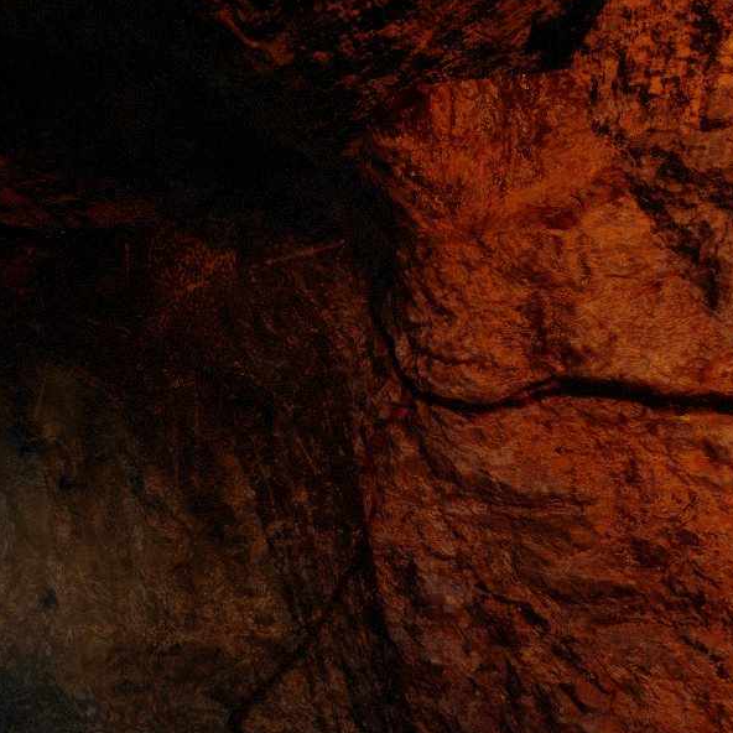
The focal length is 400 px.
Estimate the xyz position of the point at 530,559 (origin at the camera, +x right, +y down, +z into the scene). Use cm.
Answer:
(57, 67, 137)

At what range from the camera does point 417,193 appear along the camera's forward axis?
54.0 inches

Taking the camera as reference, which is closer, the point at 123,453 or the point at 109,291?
the point at 109,291

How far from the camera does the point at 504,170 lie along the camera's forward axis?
4.51 ft

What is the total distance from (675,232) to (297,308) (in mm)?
1576

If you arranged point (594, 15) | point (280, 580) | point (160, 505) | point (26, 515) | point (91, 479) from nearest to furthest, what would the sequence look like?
point (594, 15) < point (280, 580) < point (160, 505) < point (91, 479) < point (26, 515)

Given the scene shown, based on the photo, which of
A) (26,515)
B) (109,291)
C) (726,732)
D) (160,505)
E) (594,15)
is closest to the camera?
(726,732)

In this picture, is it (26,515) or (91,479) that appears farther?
(26,515)

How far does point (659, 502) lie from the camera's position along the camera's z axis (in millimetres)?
1146

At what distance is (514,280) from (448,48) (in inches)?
30.1

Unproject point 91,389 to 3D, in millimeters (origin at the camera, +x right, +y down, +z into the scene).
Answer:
(-1542, 127, 2246)

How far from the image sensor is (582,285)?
136 centimetres

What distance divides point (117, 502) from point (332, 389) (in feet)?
6.29

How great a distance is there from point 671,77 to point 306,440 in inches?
78.6

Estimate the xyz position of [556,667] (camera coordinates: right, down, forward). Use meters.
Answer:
(0.63, 1.00, 1.31)

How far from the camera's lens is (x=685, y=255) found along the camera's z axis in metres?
1.25

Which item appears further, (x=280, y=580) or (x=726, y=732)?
(x=280, y=580)

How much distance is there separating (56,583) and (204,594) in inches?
91.1

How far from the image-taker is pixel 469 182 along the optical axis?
4.43ft

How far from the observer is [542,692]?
52.3 inches

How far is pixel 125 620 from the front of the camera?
2640mm

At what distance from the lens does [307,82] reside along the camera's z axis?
1.19 meters

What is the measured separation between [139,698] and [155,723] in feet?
0.71
